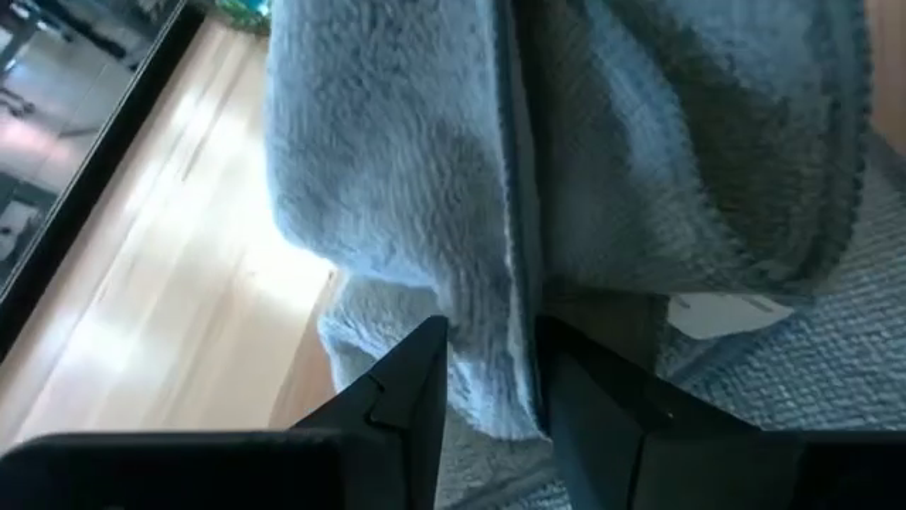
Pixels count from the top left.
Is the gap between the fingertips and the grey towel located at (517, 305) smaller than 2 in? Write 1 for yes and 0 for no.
1
